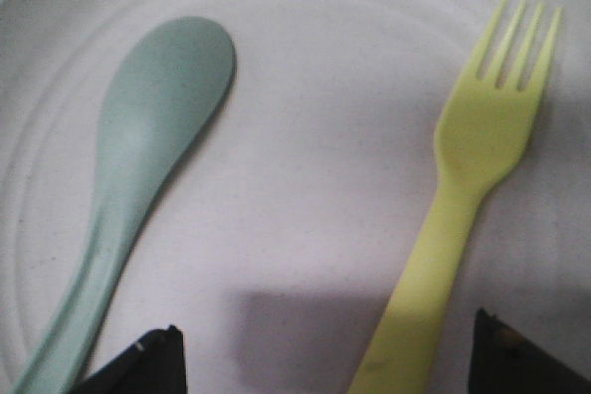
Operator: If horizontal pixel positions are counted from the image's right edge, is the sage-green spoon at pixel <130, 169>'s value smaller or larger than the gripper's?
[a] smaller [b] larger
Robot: [b] larger
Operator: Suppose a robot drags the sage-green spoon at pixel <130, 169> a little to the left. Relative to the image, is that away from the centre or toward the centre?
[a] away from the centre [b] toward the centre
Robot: [a] away from the centre
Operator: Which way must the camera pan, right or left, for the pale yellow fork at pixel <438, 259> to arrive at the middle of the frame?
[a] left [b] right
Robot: [b] right
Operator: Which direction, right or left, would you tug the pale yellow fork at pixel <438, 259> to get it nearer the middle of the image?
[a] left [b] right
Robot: [a] left
